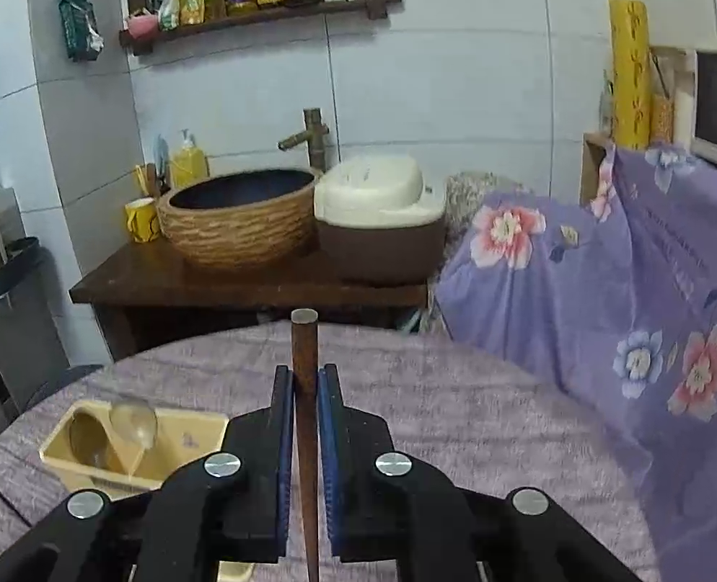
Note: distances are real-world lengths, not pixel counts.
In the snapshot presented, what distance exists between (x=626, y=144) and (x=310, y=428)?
107.0 centimetres

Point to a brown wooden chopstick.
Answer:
(304, 349)

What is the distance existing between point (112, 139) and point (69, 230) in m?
0.309

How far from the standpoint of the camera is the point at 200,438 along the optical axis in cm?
31.2

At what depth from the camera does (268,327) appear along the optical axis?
0.692 metres

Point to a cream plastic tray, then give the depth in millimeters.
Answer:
(188, 436), 313 millimeters

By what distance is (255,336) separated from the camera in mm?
671

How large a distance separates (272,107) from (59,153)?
57.2 centimetres

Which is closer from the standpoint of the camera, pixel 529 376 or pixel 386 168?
pixel 529 376

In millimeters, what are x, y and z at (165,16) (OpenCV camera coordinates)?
(-479, -709, 902)

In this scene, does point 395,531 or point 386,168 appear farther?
point 386,168

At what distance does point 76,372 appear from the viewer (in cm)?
99.9

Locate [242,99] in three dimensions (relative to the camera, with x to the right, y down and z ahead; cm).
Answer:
(-30.9, -52.4, 109.9)

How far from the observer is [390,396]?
537 millimetres

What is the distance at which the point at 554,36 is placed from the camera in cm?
96.1

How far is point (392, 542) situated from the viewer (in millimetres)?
66

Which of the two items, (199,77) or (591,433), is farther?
(199,77)

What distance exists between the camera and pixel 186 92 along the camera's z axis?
1.093m

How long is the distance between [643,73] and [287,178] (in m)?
0.924
